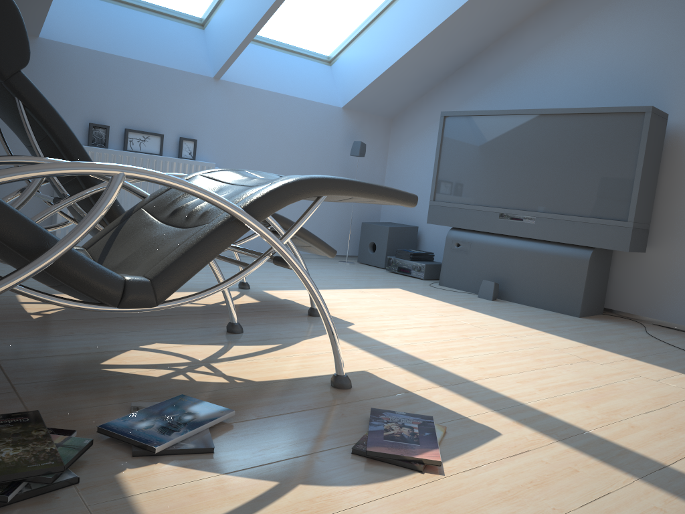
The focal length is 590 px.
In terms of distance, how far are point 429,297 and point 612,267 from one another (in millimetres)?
1411

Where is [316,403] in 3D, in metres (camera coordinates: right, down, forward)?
(-0.08, 0.46, 1.87)

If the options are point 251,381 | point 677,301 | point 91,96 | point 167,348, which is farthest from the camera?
point 91,96

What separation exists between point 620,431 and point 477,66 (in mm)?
4189

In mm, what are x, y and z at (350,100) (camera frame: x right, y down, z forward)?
(81, -1515, 5729)

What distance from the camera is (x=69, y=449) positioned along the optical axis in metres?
1.29

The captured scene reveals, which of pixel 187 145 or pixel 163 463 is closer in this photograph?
pixel 163 463

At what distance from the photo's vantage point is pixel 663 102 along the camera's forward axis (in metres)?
4.15

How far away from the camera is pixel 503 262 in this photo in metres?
4.53

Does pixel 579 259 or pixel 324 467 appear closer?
pixel 324 467

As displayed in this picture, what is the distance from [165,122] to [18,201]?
2898mm

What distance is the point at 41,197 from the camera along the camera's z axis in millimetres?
2564

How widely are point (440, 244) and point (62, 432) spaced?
4.63m

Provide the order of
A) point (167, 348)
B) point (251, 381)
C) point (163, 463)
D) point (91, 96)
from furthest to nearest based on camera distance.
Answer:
point (91, 96) > point (167, 348) > point (251, 381) > point (163, 463)

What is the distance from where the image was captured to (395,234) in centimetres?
566

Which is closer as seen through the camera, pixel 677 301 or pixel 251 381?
pixel 251 381

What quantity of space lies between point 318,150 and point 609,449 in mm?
4404

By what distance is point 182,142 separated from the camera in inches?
190

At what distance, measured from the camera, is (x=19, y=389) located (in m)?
1.70

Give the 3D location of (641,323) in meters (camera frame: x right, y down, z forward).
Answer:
(2.08, 0.46, 4.12)

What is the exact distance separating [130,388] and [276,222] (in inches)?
51.1

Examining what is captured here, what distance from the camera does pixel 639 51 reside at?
429cm

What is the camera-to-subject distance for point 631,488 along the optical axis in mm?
1508
